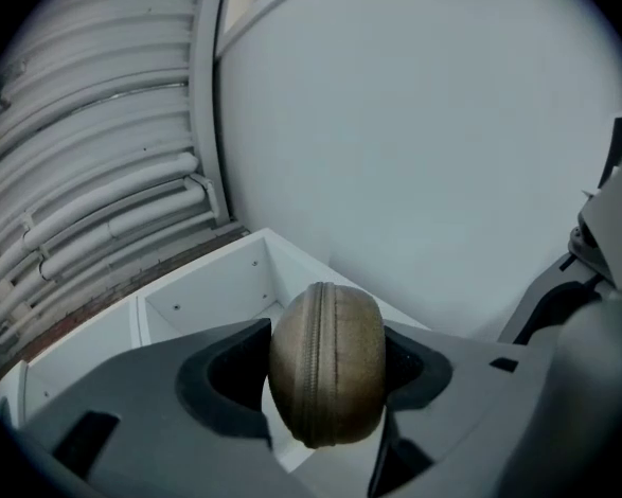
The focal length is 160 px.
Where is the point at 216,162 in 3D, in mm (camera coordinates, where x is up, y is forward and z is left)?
(536, 845, 596)

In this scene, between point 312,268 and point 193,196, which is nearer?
point 312,268

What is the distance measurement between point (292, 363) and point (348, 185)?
1.277ft

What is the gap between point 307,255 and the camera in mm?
297

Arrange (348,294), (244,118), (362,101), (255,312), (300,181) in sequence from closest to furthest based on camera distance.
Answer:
(348,294) < (362,101) < (255,312) < (300,181) < (244,118)

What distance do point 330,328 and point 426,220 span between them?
1.051 ft

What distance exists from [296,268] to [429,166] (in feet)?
1.037

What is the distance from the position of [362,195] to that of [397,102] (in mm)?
213

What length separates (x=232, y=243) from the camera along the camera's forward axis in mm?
319

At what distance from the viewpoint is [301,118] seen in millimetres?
375

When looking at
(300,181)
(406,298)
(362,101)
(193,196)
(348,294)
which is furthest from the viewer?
(193,196)

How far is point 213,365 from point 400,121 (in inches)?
15.46

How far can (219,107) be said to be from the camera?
2.255ft

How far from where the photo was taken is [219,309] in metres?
0.331

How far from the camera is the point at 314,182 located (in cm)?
45.2

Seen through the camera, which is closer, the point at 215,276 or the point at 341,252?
the point at 215,276

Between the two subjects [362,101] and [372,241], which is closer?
[362,101]

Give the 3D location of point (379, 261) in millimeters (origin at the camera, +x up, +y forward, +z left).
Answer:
(-33, 402, -181)

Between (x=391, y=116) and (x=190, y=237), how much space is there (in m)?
1.168

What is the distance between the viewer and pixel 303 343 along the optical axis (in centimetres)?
6.7

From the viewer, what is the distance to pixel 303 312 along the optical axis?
0.259ft

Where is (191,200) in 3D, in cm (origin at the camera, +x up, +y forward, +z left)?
(23.4, 67.1, 59.6)

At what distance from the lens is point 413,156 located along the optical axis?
242 mm
